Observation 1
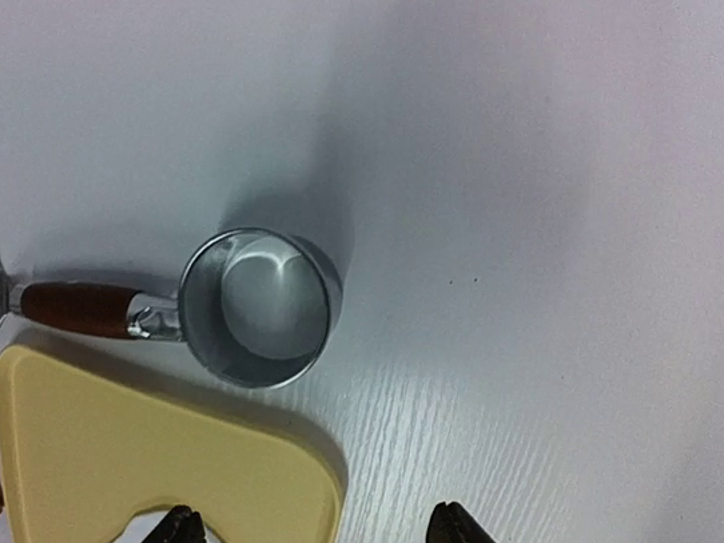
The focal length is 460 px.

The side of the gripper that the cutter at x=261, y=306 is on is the left.
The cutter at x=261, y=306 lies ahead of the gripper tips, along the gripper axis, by 12 centimeters.
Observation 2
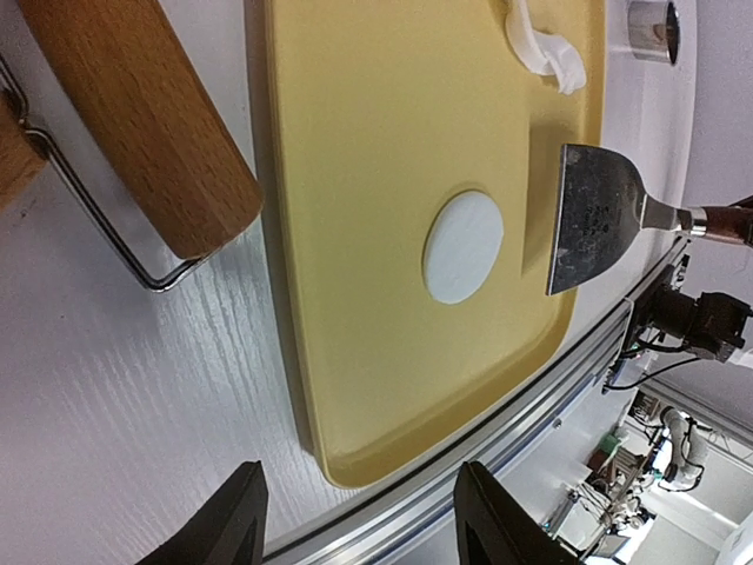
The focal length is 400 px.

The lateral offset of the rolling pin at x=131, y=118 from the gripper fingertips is 5 centimeters to the left.
